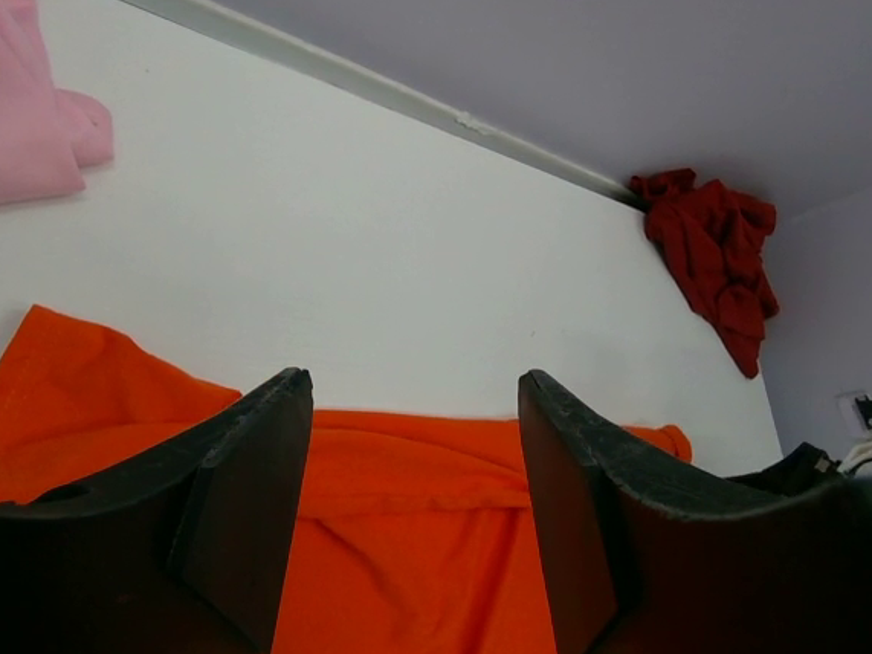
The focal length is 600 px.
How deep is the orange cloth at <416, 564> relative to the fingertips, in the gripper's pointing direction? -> About 1.5 in
